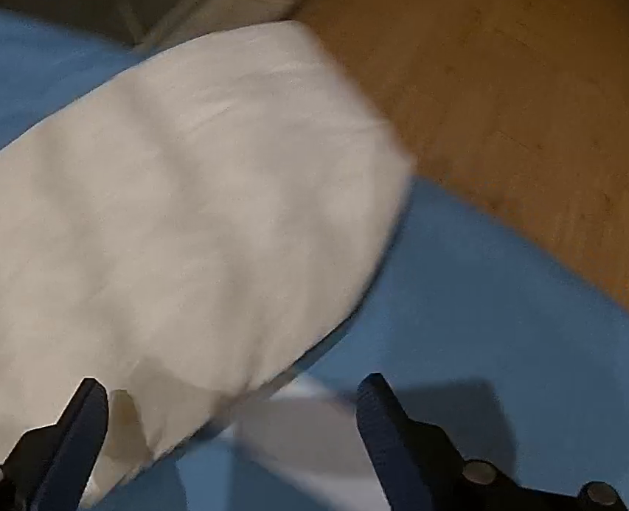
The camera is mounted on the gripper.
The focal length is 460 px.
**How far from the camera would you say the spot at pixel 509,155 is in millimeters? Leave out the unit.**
955

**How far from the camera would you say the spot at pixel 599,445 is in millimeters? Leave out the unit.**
127

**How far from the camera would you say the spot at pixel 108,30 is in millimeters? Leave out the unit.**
937

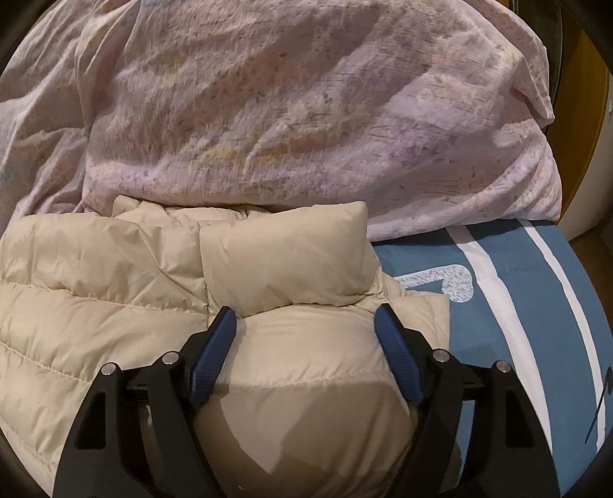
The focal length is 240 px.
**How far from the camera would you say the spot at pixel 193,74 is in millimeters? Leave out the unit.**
97

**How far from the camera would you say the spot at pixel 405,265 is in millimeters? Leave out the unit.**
157

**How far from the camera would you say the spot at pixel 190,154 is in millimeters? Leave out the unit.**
130

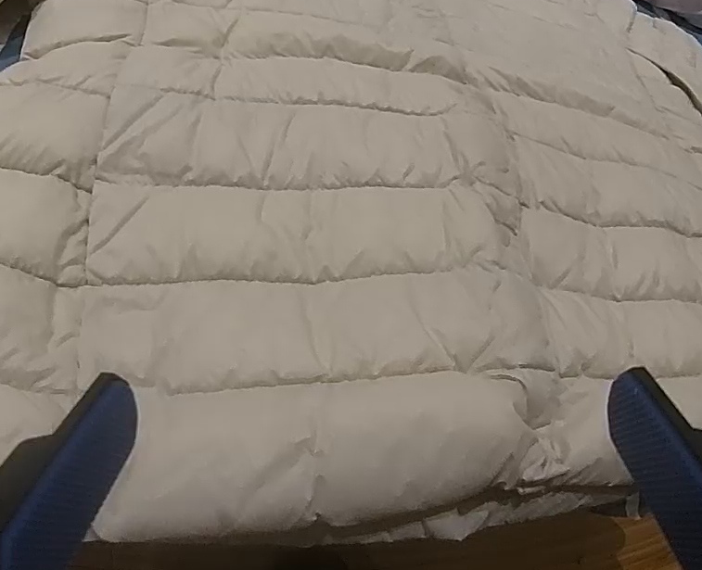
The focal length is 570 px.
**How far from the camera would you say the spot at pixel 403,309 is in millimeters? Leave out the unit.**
225

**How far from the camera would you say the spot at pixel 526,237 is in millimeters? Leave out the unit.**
270

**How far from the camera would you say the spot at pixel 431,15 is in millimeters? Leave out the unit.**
367

